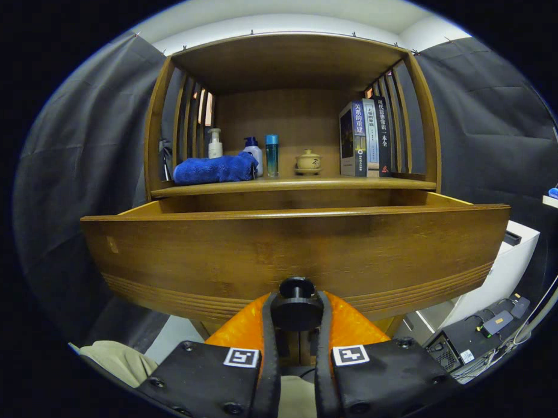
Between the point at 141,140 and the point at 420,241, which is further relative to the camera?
the point at 141,140

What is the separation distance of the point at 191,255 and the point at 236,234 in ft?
0.154

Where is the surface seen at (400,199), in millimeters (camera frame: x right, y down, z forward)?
(244, -26, 345)

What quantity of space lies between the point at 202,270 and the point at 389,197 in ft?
1.275

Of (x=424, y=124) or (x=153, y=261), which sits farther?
(x=424, y=124)

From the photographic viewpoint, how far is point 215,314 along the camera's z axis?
157 mm

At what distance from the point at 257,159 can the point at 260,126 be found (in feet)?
0.489

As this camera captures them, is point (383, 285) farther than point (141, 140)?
No

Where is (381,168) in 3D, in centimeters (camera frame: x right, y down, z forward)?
(24.7, -11.8, 42.4)

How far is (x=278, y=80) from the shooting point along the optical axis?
476mm

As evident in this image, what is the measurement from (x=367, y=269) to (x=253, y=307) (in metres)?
0.093

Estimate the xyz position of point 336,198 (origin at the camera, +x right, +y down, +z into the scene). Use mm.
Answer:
(113, -26, 381)

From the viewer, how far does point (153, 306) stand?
6.49 inches

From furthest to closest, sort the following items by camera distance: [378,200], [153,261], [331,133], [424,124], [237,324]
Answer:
[331,133] > [378,200] > [424,124] > [153,261] > [237,324]

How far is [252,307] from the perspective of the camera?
0.116 meters

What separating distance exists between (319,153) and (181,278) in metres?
0.553

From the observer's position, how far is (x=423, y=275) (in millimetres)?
136

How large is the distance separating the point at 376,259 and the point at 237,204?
30.9cm

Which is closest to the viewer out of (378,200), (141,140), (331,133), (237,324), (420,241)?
(237,324)

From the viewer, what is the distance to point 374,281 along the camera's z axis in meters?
0.140

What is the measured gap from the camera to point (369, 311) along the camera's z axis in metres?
0.144

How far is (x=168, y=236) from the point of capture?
14.4 cm

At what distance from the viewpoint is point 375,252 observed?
0.442 ft
